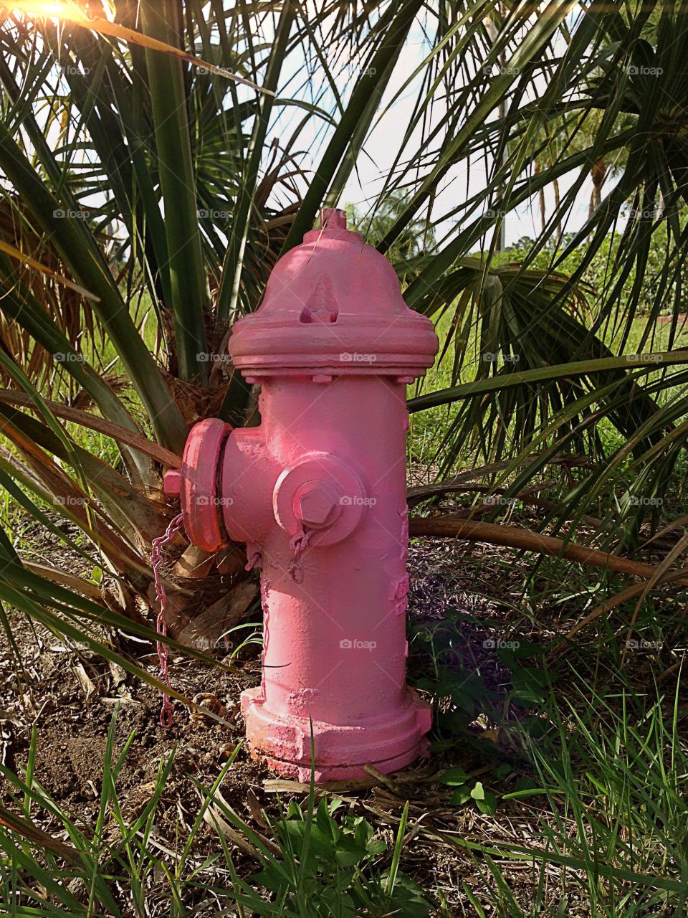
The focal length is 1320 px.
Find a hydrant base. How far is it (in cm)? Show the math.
Location: (335, 741)
Edges: (249, 739), (426, 743)
Span in the image = √((426 − 249)² + (743 − 739)²) = 177 px
Actual span ≈ 24.0 cm
Depth = focal length × actual span / span in the image = 1320 × 24.0 / 177 = 179.0 cm
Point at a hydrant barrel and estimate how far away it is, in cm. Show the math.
Location: (325, 504)
Edges: (325, 215), (330, 779)
Span in the image = √((330 − 325)² + (779 − 215)²) = 564 px
Actual span ≈ 75.0 cm
Depth = focal length × actual span / span in the image = 1320 × 75.0 / 564 = 175.5 cm
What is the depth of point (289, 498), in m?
1.703
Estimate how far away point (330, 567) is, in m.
1.745
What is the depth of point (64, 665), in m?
2.101
